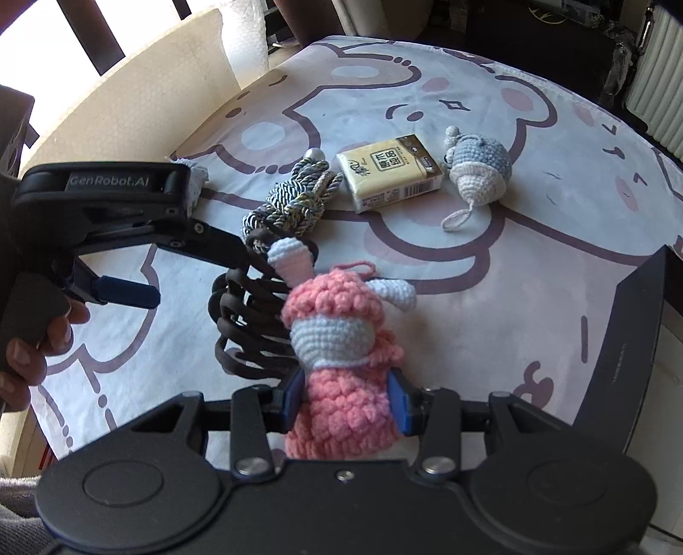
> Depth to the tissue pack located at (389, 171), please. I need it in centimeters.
23.4 centimeters
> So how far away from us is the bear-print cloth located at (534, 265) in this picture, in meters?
0.216 meters
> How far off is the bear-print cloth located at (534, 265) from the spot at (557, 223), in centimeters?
5.6 centimeters
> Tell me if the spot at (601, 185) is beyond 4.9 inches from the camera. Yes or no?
yes
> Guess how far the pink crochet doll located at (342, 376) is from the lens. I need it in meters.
0.125 meters
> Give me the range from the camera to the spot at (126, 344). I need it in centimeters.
23.7 centimeters
